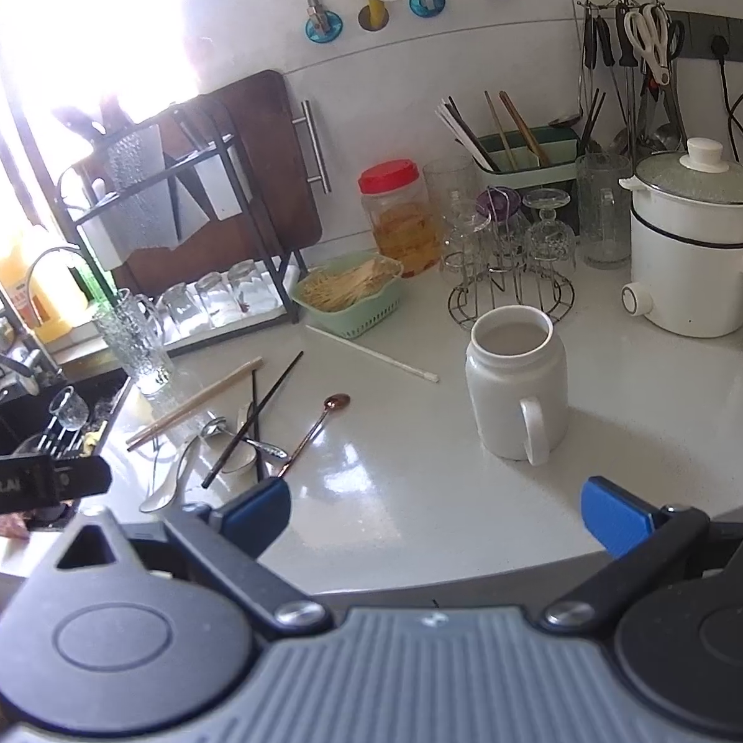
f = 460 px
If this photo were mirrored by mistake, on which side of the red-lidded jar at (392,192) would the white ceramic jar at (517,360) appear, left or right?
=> left
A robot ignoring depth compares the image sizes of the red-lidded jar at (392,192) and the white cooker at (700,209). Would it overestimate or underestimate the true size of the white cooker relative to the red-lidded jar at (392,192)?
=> overestimate
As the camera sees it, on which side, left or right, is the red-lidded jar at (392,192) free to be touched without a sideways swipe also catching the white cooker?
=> left
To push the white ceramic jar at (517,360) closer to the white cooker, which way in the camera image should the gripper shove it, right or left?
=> right
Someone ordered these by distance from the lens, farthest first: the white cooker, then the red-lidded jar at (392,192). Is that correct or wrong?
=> wrong
